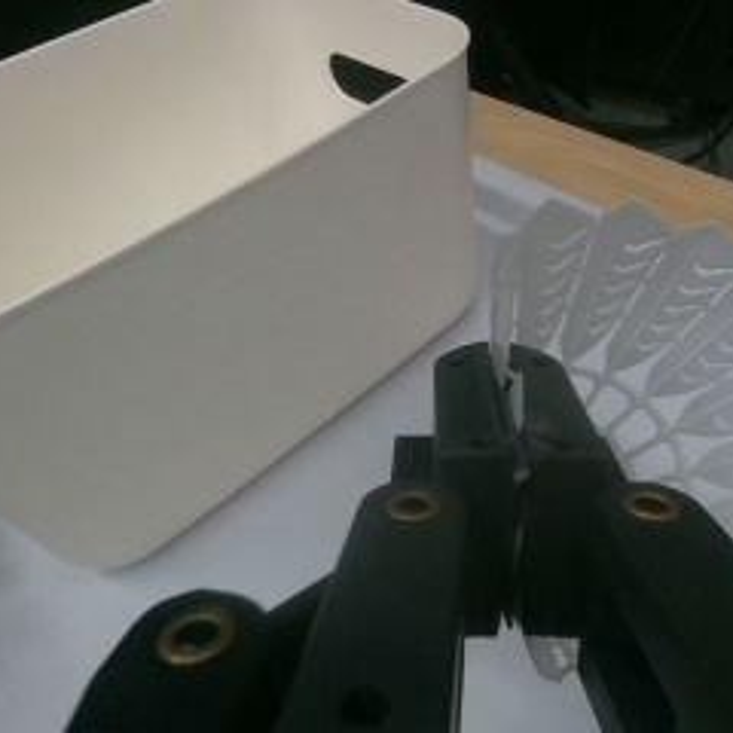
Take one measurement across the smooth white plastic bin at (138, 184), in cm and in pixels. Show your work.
True span ≈ 23.0 cm
Opposite edges: (63, 41), (240, 484)
Apparent span = √((240 - 63)² + (484 - 41)²) = 477 px
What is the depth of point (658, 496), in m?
0.07
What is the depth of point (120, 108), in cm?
34.8
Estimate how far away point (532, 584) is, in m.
0.08
